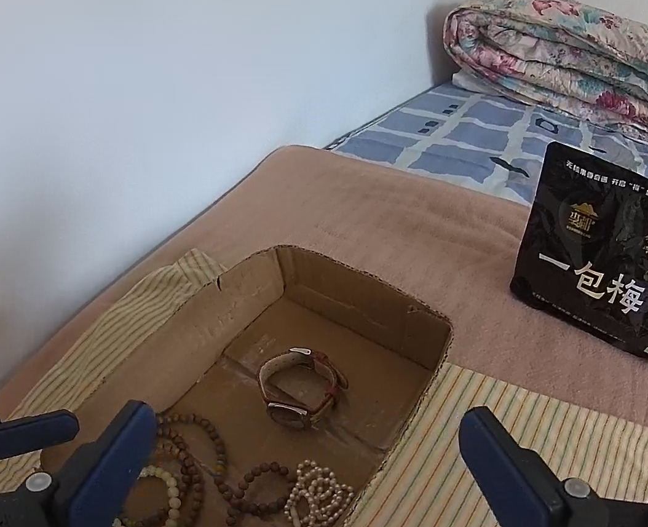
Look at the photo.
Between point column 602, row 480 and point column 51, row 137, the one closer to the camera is point column 602, row 480.
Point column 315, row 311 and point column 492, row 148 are 490 mm apart.
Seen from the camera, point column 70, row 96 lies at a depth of 296 mm.
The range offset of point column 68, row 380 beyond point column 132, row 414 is 199 mm.
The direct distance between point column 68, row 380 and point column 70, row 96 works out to 287 mm.
